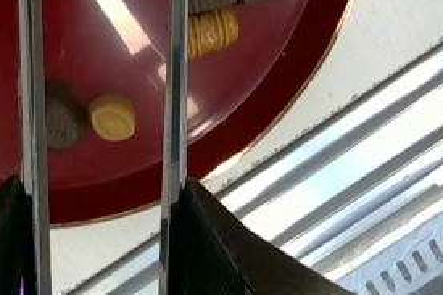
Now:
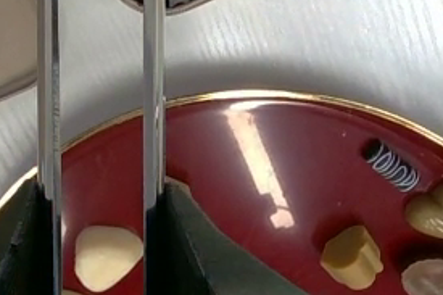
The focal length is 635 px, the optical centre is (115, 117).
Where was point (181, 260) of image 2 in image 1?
on the gripper
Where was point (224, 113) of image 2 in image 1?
out of view
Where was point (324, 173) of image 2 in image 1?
out of view
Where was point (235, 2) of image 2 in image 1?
out of view
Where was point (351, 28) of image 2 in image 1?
out of view
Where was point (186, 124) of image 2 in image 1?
out of view
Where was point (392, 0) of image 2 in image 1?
out of view
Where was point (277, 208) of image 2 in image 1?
out of view
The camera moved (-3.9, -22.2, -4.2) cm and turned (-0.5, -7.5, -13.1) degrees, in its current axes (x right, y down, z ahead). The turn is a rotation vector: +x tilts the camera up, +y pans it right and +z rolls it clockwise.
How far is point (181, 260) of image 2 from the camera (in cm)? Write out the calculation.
Match in image 1: it moves with the camera, so can't triangulate
Depth by eye ≈ 10.0 cm
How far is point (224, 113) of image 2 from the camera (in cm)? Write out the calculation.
Match in image 1: out of view, so can't triangulate
Depth by eye ≈ 28.7 cm
